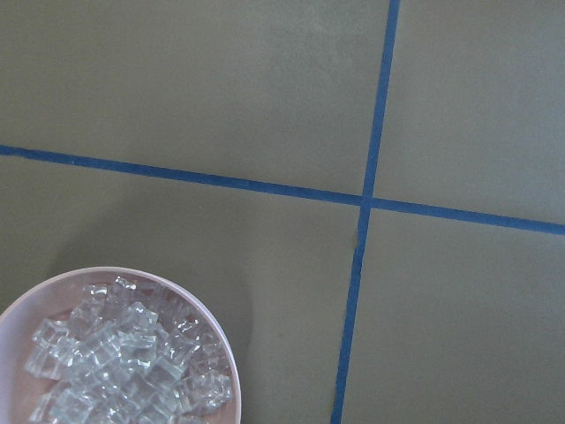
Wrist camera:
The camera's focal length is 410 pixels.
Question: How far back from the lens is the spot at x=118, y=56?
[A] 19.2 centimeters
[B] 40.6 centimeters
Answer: [B] 40.6 centimeters

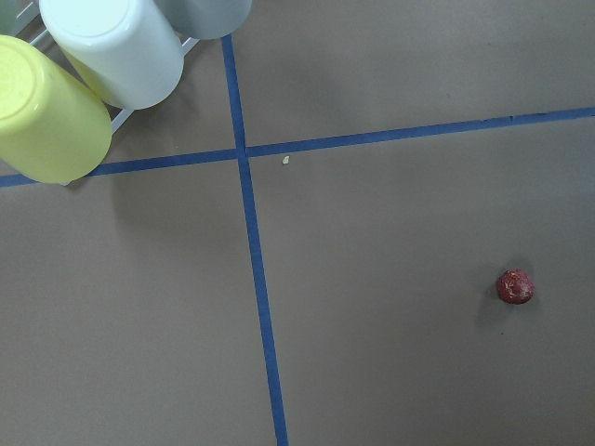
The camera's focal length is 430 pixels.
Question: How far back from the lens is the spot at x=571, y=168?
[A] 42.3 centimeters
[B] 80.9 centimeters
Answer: [A] 42.3 centimeters

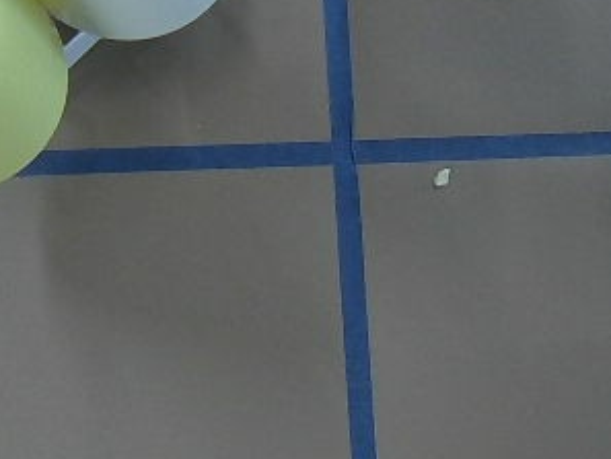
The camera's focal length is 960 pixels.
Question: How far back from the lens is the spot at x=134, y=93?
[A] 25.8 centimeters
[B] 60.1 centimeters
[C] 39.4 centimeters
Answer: [C] 39.4 centimeters

